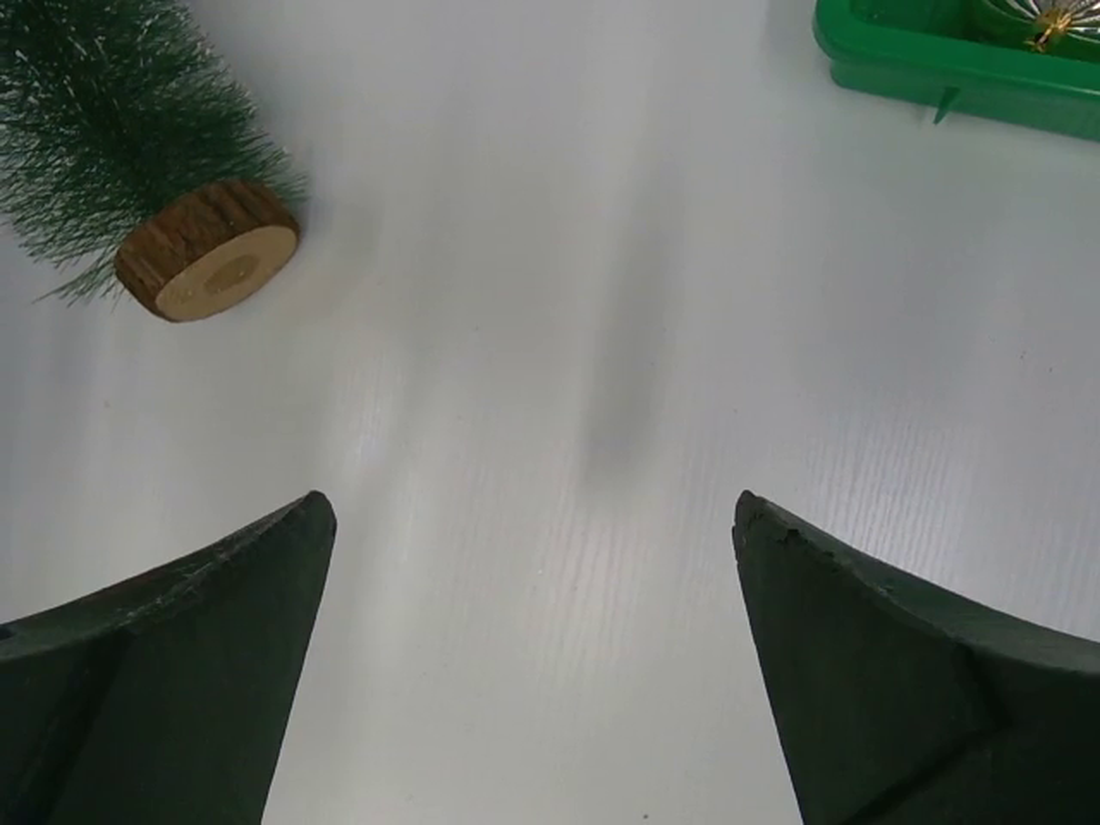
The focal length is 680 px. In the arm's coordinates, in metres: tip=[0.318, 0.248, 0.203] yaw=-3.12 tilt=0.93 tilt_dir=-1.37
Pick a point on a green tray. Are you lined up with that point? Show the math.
Green tray: pixel (903, 50)
Where the gripper would land, going straight down: (624, 472)
Offset right in the image ≈ 0.109 m
Offset up in the image ≈ 0.161 m
Image right, in the arm's axes = (cos(yaw), sin(yaw)) = (cos(-3.12), sin(-3.12)) = (-1.000, -0.022)
Image up, in the arm's axes = (-sin(yaw), cos(yaw)) = (0.022, -1.000)
Move = offset right × image right + offset up × image up = 0.109 × (-1.000, -0.022) + 0.161 × (0.022, -1.000) = (-0.105, -0.163) m
Target = tip + move = (0.318, 0.248) + (-0.105, -0.163) = (0.213, 0.085) m
Length of the move = √((-0.105)² + (-0.163)²) = 0.194 m
Lined up (within 0.02 m)? 0.194 ≥ 0.02, so no
